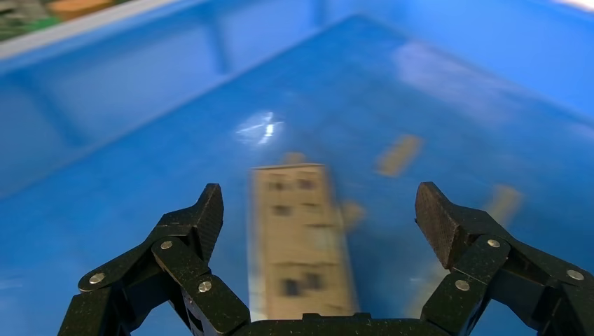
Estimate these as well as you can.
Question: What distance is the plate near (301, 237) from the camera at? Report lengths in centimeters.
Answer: 18.6 cm

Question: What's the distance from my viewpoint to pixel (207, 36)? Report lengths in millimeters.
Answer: 247 mm

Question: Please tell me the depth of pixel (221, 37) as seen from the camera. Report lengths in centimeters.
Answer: 25.6 cm

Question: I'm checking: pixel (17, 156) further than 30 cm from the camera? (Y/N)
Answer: N

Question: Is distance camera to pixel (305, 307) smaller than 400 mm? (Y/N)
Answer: Y

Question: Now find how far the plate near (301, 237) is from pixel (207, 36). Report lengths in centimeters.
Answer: 17.9 cm

